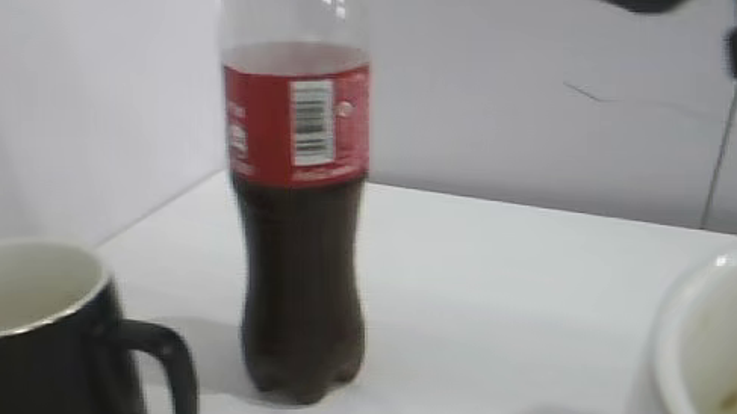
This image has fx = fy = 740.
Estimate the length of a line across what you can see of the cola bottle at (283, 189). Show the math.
Physical span: about 5.3 cm
Opposite edges: (235, 189), (360, 189)
Span in pixels = 360 - 235 = 125 px
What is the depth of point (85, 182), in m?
0.489
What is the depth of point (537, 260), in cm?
50.2
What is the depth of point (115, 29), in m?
0.486
